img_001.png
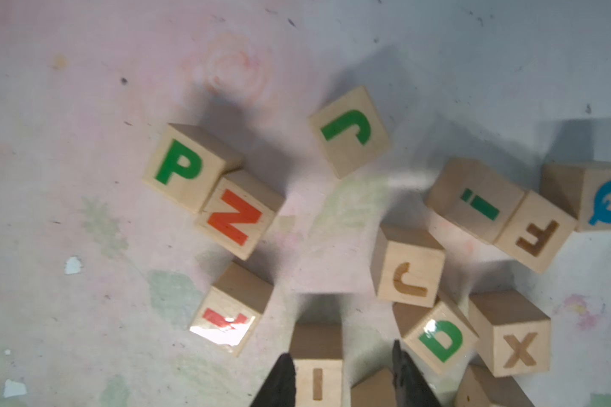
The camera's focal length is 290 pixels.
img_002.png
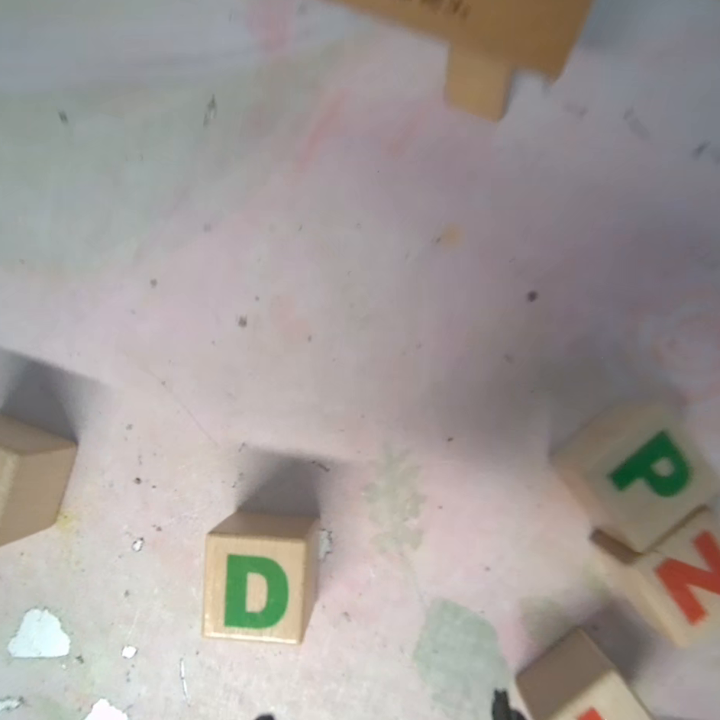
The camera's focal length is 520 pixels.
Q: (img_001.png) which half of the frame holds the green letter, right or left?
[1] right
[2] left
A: 2
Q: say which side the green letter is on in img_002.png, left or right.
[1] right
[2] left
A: 2
